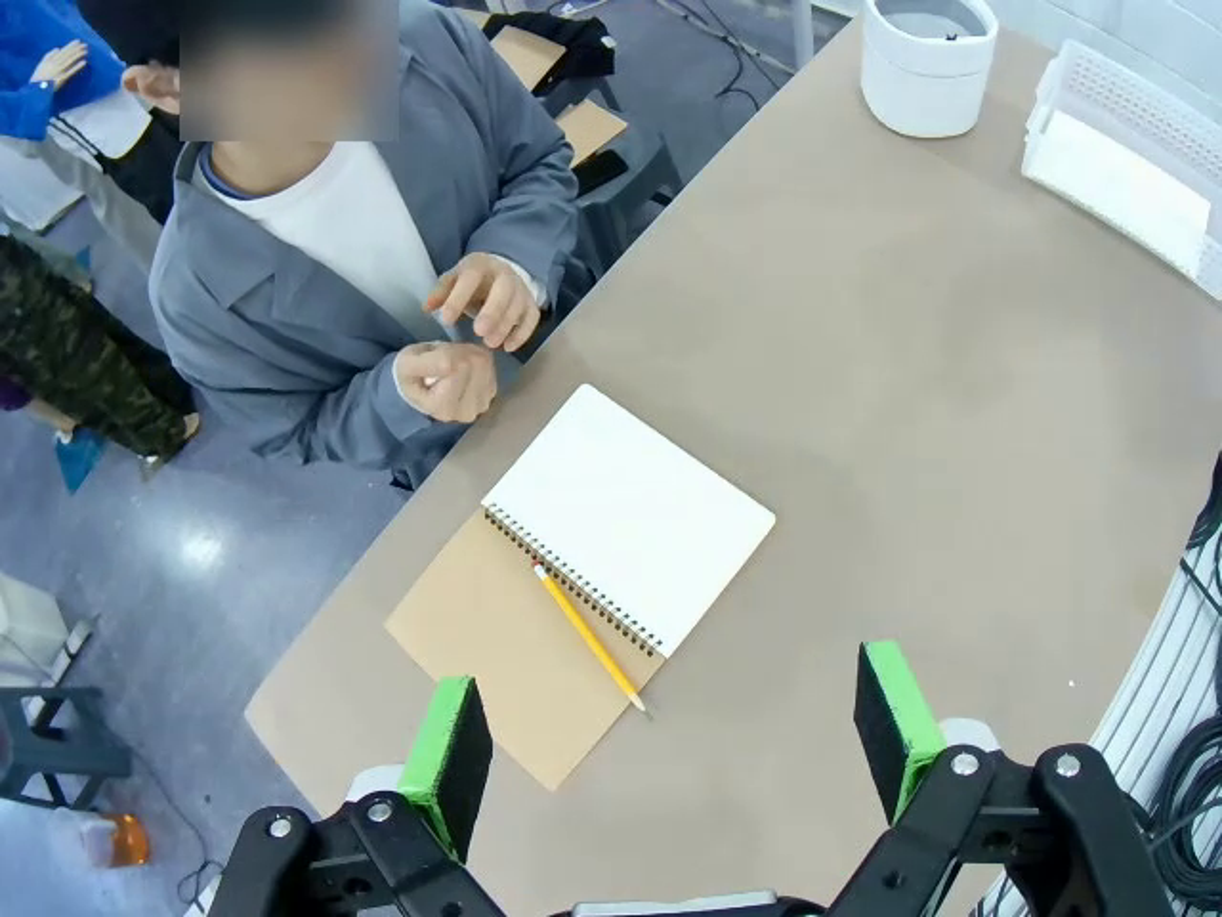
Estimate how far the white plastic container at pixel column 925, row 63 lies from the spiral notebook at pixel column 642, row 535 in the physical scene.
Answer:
52.2 cm.
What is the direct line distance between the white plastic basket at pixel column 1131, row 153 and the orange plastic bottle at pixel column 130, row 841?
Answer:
252.6 cm.
